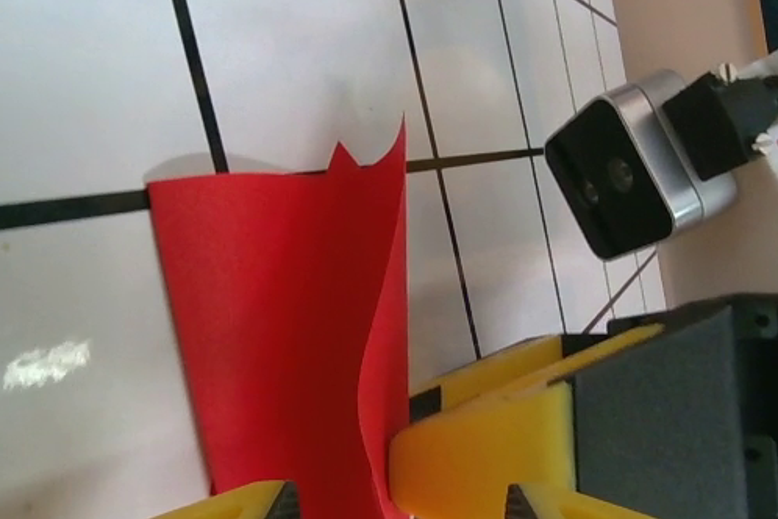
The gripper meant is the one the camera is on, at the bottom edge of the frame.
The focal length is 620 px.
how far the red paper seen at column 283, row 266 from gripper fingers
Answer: Roughly 0.07m.
